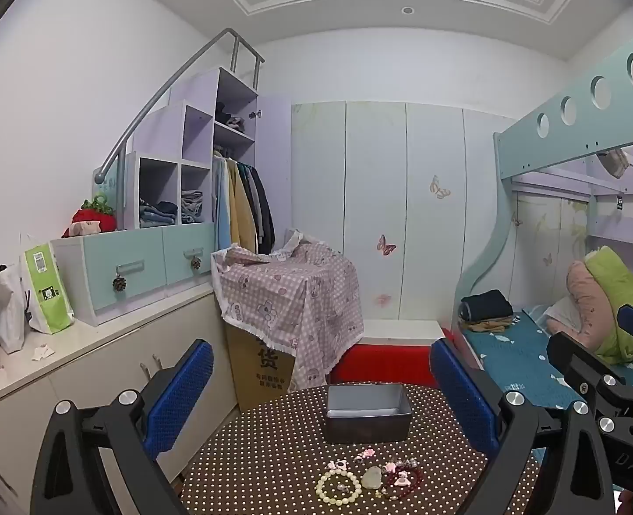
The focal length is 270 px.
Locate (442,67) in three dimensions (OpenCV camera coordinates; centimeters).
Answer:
(88.6, -136.5, 143.3)

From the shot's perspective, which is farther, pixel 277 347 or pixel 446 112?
pixel 446 112

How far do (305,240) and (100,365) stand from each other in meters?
1.36

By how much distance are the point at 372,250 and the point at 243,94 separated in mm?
1394

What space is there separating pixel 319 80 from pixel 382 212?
1.07 meters

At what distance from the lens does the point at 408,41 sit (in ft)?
4.77

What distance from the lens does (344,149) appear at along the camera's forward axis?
1693 millimetres

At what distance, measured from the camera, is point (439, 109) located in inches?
58.77

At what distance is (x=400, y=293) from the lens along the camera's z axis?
174.0 centimetres

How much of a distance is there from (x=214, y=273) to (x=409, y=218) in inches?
47.49

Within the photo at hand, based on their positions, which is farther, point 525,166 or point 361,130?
point 361,130

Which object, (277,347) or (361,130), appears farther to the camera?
(361,130)

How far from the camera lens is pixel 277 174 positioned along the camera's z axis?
1.74 meters

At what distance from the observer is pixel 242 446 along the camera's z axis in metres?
0.37

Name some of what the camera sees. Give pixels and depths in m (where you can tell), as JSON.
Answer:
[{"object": "red bench", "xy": [383, 361], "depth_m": 1.454}, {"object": "bed", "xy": [519, 366], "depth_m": 0.935}, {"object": "white cabinet", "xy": [81, 366]}, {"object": "dark red bead bracelet", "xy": [405, 478]}, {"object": "cream bead bracelet", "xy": [338, 487]}, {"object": "pale stone pendant", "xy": [373, 475], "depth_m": 0.300}]

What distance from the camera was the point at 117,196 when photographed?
2.547ft

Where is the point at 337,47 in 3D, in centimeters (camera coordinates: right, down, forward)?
(14.6, -158.2, 159.2)

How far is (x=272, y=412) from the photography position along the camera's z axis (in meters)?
0.47
